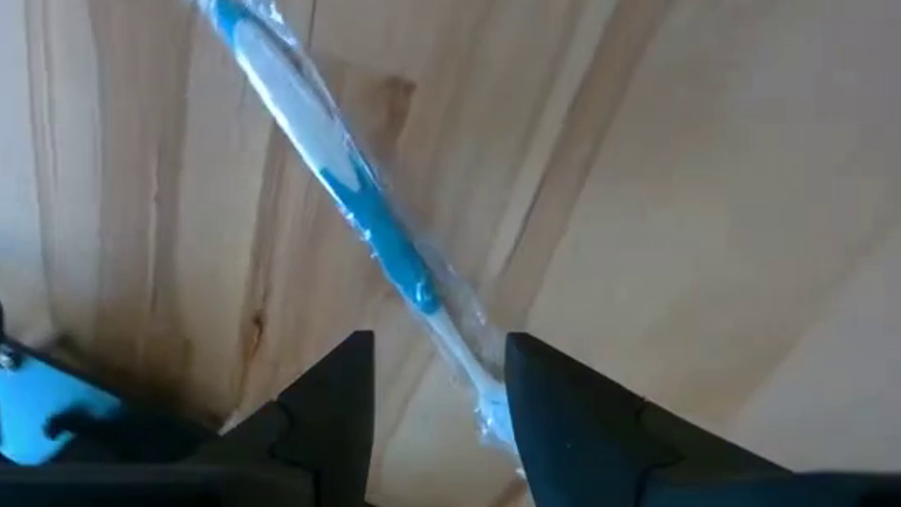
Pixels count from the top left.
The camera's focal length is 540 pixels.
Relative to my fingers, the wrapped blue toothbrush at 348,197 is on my left.
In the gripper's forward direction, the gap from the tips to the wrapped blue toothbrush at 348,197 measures 7.5 centimetres.
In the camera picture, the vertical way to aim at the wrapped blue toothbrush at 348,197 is up.
